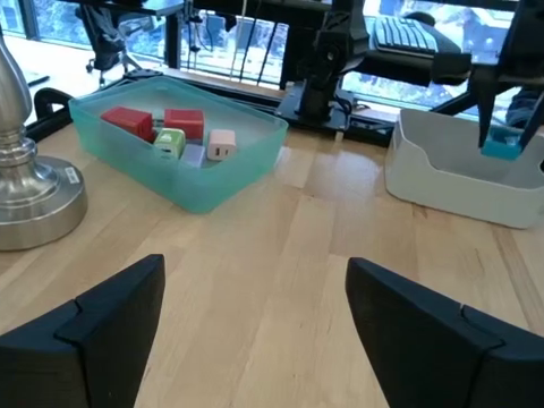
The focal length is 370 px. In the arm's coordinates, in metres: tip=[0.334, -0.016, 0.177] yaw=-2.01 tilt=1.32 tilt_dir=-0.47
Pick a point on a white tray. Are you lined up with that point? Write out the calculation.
White tray: pixel (466, 183)
Going straight down, the gripper lands: below the picture
Offset right in the picture ≈ 0.304 m
Offset up in the picture ≈ 0.304 m
Picture right, in the arm's axes = (cos(yaw), sin(yaw)) = (cos(-2.01), sin(-2.01)) = (-0.425, -0.905)
Picture up, in the arm's axes = (-sin(yaw), cos(yaw)) = (0.905, -0.425)
Move = offset right · picture right + offset up · picture up = 0.304 · (-0.425, -0.905) + 0.304 · (0.905, -0.425) = (0.146, -0.404) m
Goal = tip + move = (0.334, -0.016) + (0.146, -0.404) = (0.480, -0.420) m
Length of the move = √(0.146² + (-0.404)²) = 0.430 m
Lined up (within 0.02 m)? 0.430 ≥ 0.02, so no
